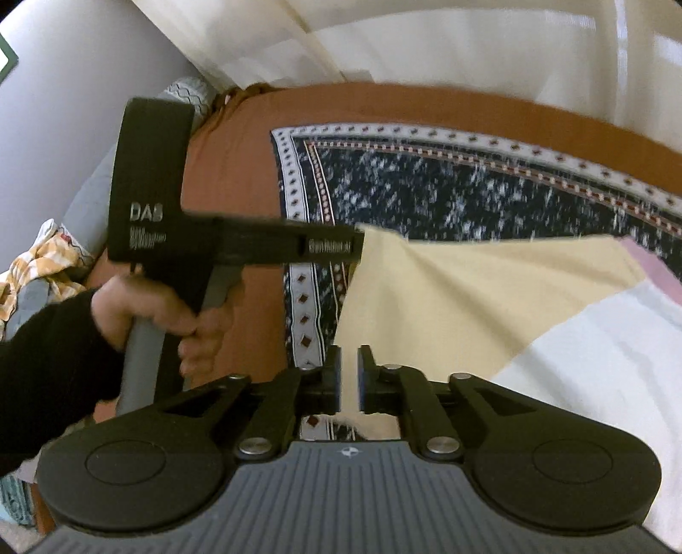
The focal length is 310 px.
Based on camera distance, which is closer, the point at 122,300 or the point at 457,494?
the point at 457,494

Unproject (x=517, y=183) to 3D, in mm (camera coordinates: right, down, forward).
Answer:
(139, -78, 230)

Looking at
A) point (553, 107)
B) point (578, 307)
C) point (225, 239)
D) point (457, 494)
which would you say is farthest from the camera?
point (553, 107)

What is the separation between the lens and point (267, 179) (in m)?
0.391

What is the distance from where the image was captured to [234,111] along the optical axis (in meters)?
0.651

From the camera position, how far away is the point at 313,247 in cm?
15.1

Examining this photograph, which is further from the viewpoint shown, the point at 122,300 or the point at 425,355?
the point at 425,355

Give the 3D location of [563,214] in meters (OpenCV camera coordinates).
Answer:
(0.161, -0.048, 0.200)

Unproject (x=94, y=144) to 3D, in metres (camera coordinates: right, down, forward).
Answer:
(-0.678, -0.353, 0.589)

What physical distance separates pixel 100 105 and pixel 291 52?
0.554 m

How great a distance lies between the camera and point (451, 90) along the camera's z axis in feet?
1.156

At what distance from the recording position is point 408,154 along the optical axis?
0.987 ft

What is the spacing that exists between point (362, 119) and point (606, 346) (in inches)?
14.36

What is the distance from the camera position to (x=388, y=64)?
1.309 ft

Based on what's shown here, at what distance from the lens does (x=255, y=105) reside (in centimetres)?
60.3

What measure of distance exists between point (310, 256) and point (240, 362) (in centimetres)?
15.3

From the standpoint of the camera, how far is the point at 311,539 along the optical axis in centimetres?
3.4

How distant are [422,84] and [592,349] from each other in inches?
16.27

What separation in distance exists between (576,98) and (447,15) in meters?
0.173

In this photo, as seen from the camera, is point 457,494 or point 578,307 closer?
point 457,494

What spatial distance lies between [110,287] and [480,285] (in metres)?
0.224

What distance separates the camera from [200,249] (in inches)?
5.00

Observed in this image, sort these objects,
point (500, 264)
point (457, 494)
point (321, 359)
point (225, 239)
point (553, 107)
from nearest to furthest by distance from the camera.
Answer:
point (457, 494), point (225, 239), point (500, 264), point (321, 359), point (553, 107)
